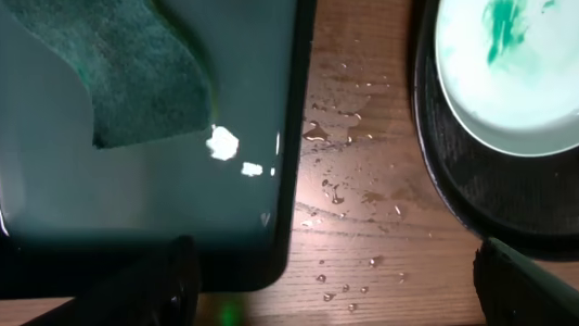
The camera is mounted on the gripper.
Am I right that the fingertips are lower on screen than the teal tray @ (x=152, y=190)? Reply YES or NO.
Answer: YES
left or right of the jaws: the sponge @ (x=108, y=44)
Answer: Left
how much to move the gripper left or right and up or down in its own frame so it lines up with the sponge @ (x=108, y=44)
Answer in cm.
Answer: 11.5cm to the left and 3.4cm up
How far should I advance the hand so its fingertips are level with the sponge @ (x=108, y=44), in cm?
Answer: 10.7cm
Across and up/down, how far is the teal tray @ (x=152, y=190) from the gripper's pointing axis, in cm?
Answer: 12.3cm to the left and 6.6cm down
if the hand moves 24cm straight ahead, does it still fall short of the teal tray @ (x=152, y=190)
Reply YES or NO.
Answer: NO
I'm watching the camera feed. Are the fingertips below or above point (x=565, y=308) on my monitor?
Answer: Above
